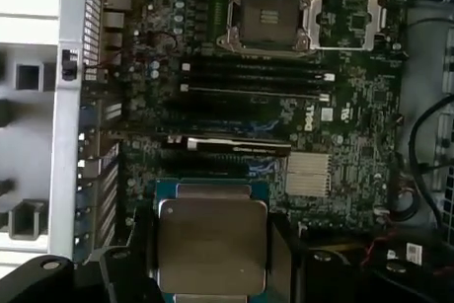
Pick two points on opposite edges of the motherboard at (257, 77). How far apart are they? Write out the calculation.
Physical span ≈ 29.5 cm
Opposite edges: (116, 76), (401, 79)
Apparent span = √((401 − 116)² + (79 − 76)²) = 285 px
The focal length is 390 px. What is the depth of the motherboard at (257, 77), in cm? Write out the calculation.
Distance = focal length × physical span ÷ apparent span = 390 × 29.5 ÷ 285 = 40.4 cm
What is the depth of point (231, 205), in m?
0.15
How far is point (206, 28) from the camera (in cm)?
39.6
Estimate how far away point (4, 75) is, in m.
0.42
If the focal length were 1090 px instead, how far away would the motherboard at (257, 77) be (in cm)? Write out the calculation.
Distance = focal length × physical span ÷ apparent span = 1090 × 29.5 ÷ 285 = 112.8 cm
